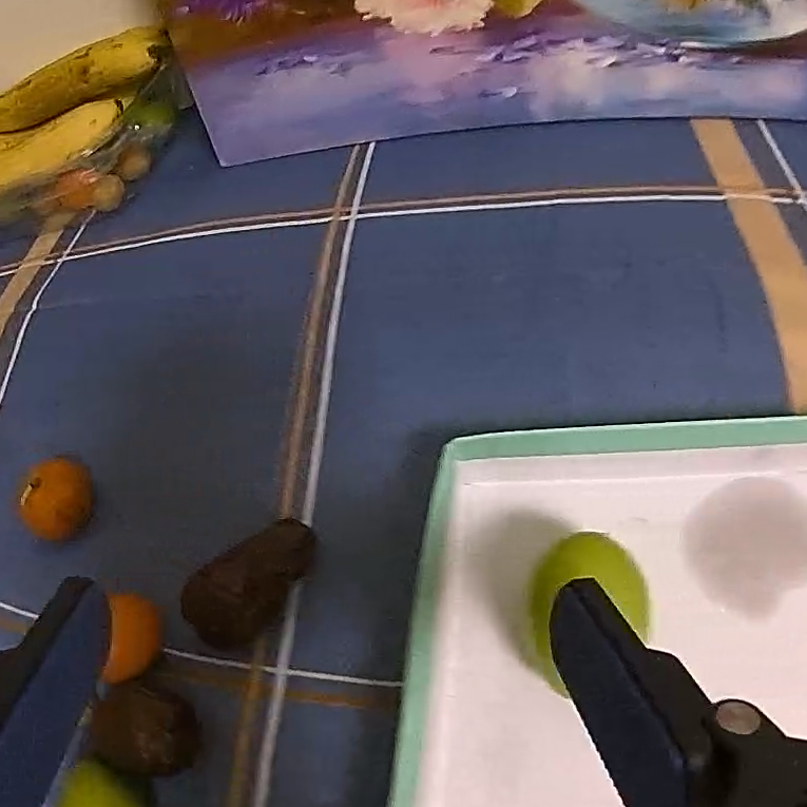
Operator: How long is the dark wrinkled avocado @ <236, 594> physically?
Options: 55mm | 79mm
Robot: 55mm
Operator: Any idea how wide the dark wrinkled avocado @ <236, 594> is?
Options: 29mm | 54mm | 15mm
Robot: 29mm
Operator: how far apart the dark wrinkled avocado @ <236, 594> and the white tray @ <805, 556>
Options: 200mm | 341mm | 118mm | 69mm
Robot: 200mm
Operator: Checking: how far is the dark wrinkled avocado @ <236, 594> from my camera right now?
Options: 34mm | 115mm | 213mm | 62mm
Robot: 213mm
